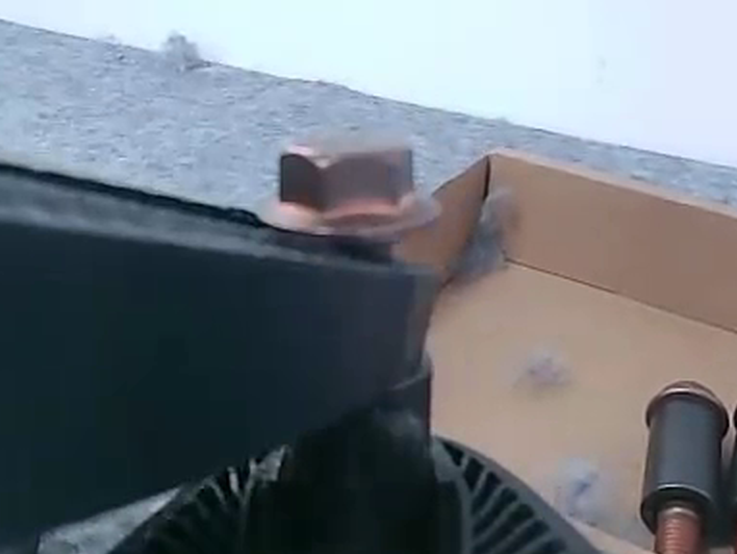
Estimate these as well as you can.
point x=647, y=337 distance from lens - 269 mm.
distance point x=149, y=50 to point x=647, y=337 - 374 mm.
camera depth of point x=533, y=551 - 97 mm.
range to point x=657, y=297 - 280 mm.
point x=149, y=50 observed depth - 530 mm.
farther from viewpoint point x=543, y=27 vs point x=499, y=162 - Point x=543, y=27.
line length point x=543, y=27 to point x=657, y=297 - 176 mm.
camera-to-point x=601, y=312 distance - 281 mm.
